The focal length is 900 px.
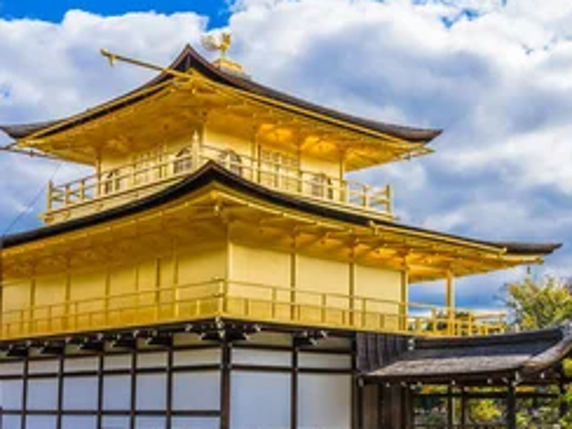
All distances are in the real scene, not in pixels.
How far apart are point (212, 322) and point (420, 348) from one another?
17.5 feet

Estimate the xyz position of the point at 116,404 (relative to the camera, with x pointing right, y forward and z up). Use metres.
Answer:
(-3.79, 20.43, -4.28)

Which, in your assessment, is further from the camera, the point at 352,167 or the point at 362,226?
the point at 352,167

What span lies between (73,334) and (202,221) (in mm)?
4253

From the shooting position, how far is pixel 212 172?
16597 millimetres

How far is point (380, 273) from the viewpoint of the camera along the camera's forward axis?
2134 centimetres

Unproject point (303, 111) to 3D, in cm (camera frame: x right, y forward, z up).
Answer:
(44, 2152, 240)

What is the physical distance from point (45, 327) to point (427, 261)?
936cm

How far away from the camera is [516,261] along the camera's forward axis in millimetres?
22614

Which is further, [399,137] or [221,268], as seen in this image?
[399,137]

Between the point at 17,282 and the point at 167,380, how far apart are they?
7.65 metres

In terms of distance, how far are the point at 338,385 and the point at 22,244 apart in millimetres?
8421

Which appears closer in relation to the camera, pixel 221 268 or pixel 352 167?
pixel 221 268

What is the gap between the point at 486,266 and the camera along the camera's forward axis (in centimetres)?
2248

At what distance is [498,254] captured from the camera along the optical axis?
21717mm

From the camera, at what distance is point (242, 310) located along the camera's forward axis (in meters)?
17.4

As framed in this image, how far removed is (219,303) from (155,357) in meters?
3.24

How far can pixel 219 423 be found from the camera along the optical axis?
1737cm

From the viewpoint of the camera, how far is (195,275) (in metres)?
19.3

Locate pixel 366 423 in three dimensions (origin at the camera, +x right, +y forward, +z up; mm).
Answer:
(1788, 19608, -4612)

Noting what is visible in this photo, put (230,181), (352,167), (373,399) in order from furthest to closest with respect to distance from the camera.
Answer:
(352,167), (373,399), (230,181)

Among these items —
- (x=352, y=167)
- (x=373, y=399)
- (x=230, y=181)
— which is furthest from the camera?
(x=352, y=167)

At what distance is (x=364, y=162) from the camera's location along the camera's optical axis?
24725 mm
